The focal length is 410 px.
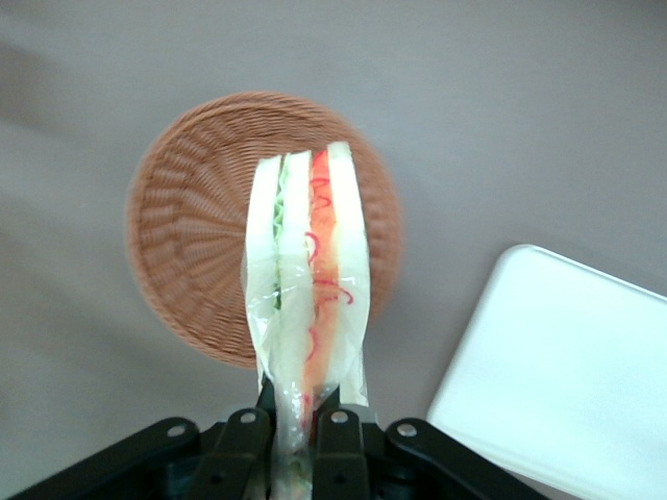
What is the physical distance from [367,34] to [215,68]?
17.3 centimetres

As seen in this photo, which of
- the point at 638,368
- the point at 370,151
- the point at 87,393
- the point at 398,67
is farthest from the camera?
the point at 87,393

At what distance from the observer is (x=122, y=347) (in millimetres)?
511

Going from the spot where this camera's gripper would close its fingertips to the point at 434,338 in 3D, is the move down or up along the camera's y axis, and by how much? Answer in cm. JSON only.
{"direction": "down", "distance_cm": 4.7}

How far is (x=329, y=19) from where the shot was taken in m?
0.438

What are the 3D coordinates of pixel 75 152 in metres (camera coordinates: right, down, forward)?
(-0.309, -0.122, 0.476)

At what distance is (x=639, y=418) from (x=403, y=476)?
0.536 m

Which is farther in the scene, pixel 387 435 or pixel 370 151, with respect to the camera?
pixel 370 151

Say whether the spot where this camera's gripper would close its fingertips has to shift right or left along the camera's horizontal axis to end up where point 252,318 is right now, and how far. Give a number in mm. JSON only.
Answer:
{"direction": "left", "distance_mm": 19}

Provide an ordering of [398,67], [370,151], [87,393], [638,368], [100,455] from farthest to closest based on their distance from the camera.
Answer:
1. [87,393]
2. [638,368]
3. [398,67]
4. [370,151]
5. [100,455]

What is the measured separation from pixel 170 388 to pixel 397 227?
35.5 cm

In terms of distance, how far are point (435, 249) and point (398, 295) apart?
0.069 meters

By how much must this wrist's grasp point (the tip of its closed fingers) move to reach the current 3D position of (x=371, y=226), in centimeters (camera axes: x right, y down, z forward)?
(5.0, -8.4, 27.6)

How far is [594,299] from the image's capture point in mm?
468

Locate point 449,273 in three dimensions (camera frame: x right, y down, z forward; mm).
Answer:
(133, 21, 474)

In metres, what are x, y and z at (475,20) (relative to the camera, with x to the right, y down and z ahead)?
(0.150, -0.252, 0.431)

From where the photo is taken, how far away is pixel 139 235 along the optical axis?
0.436 meters

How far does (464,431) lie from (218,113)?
1.532 ft

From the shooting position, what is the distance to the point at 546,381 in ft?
1.594

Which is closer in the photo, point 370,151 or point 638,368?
point 370,151

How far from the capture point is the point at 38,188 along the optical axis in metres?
0.485

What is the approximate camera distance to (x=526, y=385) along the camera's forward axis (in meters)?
0.488

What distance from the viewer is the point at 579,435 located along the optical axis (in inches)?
19.43

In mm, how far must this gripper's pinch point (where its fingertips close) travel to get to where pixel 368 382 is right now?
357

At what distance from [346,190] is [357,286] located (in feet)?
0.153

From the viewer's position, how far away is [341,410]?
119 mm

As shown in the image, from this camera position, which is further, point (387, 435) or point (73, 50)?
point (73, 50)
